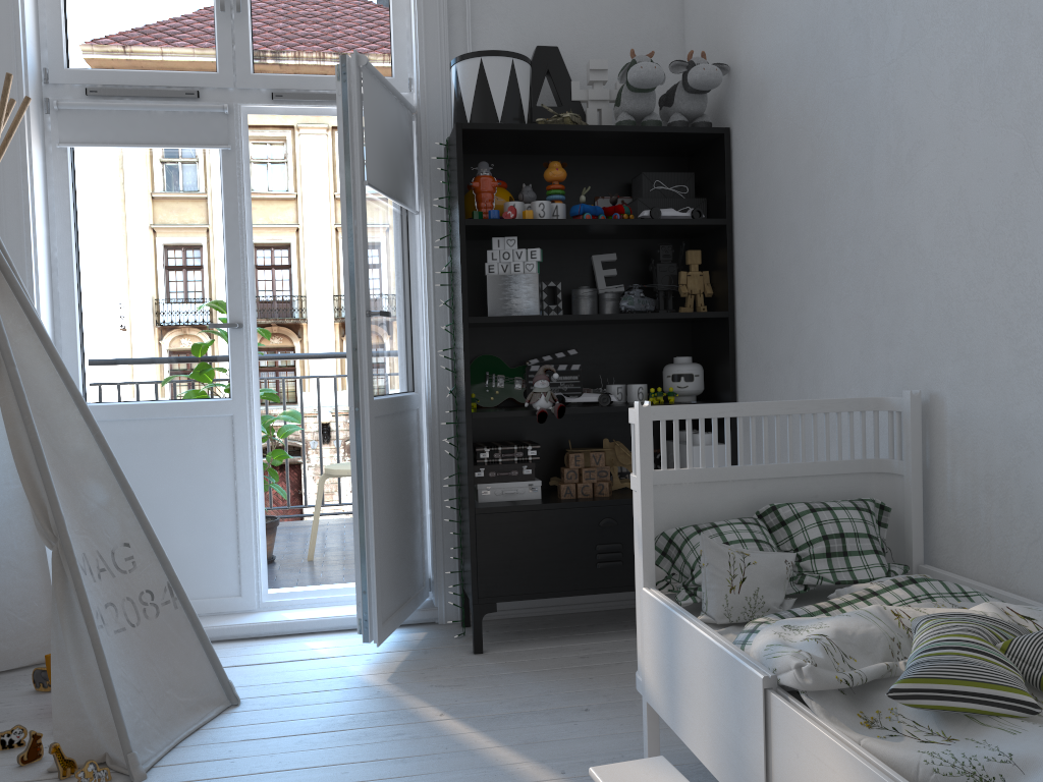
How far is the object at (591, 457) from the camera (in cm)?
316.9
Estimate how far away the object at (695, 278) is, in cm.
311.8
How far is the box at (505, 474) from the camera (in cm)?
305.9
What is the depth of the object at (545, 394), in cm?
288.8
